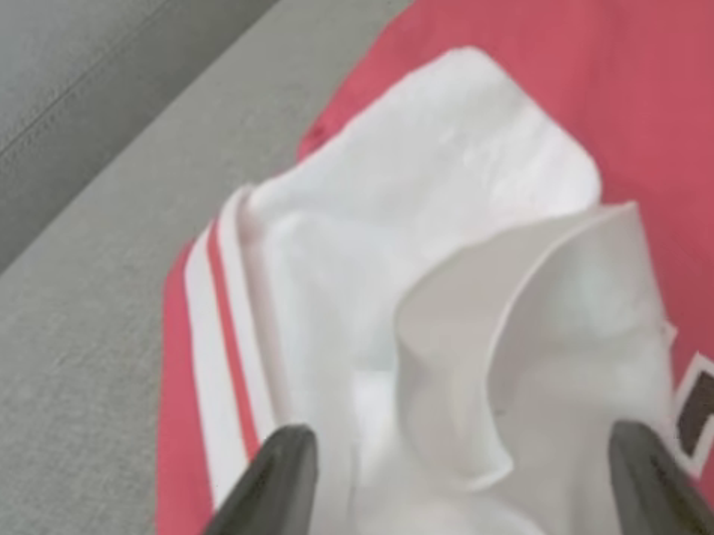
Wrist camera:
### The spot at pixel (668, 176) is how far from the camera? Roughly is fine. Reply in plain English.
About 15cm from the camera.

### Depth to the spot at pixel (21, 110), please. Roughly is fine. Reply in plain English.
44cm, roughly.

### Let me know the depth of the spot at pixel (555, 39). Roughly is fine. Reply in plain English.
It's roughly 20cm from the lens.

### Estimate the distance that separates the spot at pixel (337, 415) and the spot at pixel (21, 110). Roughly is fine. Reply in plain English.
I'd say 38cm.

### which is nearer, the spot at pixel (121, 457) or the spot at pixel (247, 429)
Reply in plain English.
The spot at pixel (247, 429) sits closer.

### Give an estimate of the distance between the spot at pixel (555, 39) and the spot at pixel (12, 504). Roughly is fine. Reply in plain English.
It comes to 18cm.

